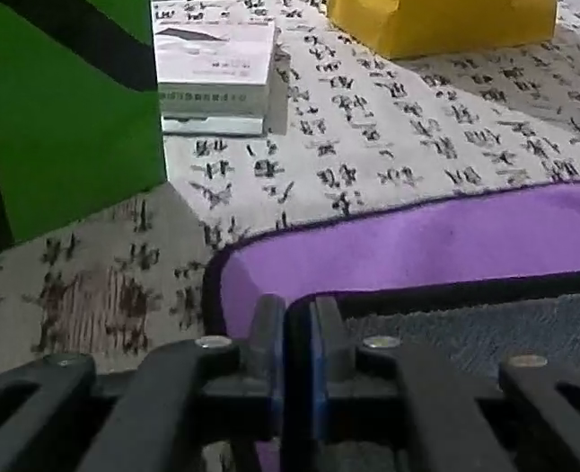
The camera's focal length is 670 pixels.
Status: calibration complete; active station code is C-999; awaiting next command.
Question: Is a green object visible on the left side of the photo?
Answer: Yes, it is.

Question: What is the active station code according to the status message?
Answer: C-999

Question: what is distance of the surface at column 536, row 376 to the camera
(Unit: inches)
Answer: approx. 4 inches

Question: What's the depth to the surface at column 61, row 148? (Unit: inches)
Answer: approx. 12 inches

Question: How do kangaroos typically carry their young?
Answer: Female kangaroos carry their young in a pouch.

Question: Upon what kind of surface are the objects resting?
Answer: A pale surface with a dark print

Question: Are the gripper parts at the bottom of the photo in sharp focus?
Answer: No, the gripper parts at the bottom appear blurred.

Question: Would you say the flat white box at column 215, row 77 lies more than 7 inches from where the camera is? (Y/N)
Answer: Y

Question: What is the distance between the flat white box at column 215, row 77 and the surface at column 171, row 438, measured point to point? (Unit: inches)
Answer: approx. 14 inches

